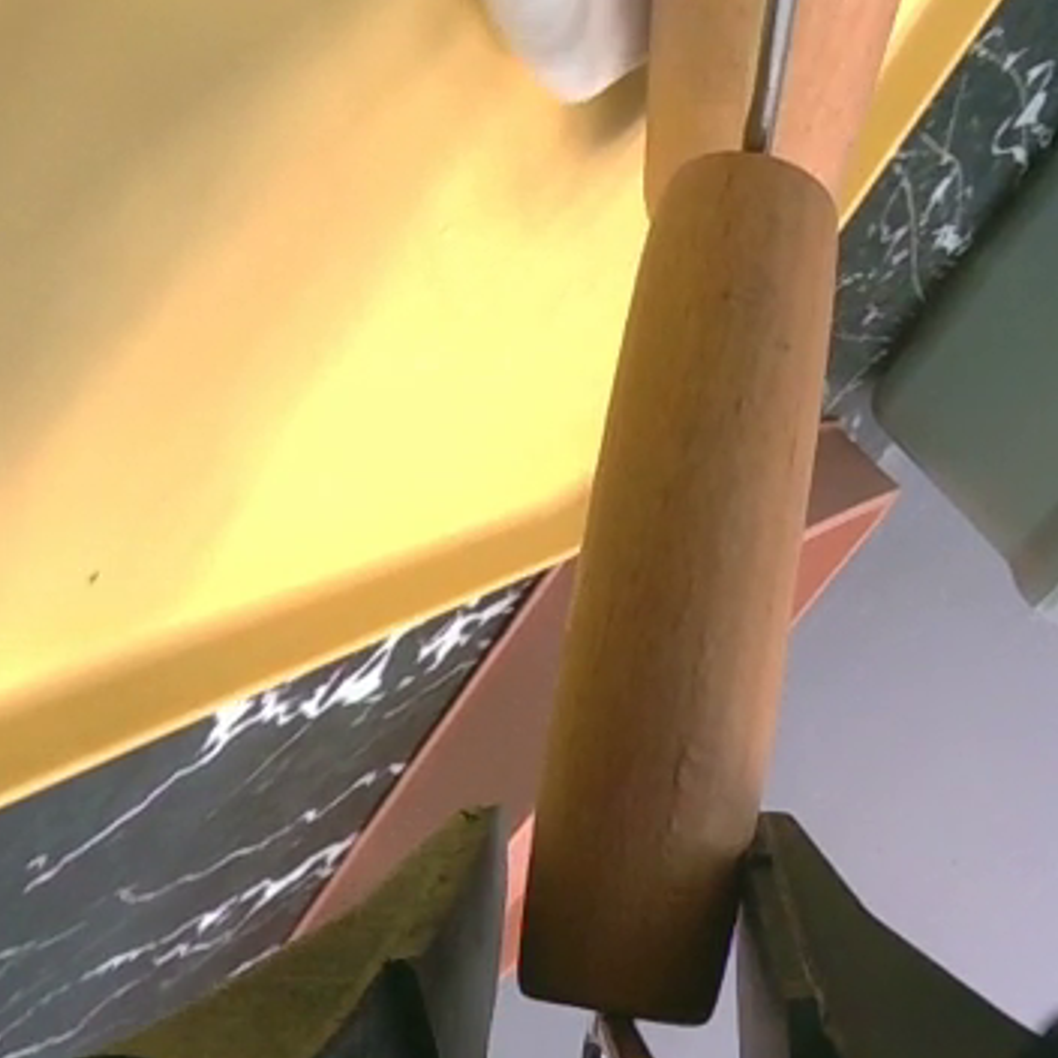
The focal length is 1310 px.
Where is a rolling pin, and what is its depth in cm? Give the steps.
Position in the image: (692, 536)
Edges: (599, 460), (803, 496)
Size in the image = sqrt((803 - 599)^2 + (496 - 460)^2) = 207 px
Physical size ≈ 2.2 cm
Depth = focal length * physical size / size in the image = 1310 * 2.2 / 207 = 13.9 cm
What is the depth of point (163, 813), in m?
0.264
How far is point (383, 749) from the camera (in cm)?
35.6
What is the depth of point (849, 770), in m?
0.769
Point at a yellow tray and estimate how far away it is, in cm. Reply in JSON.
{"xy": [241, 235], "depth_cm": 15.0}
